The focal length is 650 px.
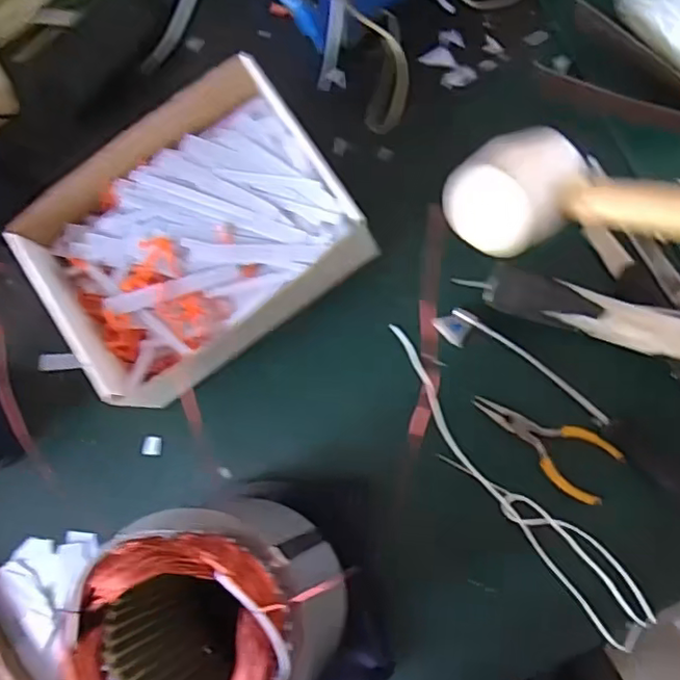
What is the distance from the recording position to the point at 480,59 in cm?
58.1

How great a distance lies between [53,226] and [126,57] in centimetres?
20.4

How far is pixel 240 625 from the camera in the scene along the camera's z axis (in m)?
0.361

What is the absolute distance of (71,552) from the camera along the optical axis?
0.587 m

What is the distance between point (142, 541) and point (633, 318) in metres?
0.370

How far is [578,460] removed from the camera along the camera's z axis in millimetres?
494

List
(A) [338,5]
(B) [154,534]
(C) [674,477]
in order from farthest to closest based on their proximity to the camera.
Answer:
(A) [338,5], (C) [674,477], (B) [154,534]

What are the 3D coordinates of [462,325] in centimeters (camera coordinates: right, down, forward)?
(10.3, -1.0, 53.4)

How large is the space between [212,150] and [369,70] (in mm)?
163

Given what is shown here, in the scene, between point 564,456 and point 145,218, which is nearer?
point 564,456

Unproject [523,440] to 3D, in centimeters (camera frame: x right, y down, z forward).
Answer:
(14.9, 8.2, 50.7)

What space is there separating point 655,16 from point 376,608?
52.2 centimetres

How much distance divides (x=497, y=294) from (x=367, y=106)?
0.218 m

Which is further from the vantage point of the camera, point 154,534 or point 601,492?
point 601,492

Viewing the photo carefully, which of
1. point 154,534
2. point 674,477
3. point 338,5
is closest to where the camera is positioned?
point 154,534

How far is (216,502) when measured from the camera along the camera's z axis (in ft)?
1.891

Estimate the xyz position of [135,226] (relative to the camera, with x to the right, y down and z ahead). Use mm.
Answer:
(-164, -90, 552)

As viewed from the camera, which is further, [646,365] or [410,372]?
[410,372]

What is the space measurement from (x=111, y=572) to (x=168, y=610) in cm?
8.9

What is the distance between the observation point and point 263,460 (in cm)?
56.5

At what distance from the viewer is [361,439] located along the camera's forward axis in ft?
1.721

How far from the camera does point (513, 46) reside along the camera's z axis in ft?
1.921

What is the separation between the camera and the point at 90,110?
66.4cm
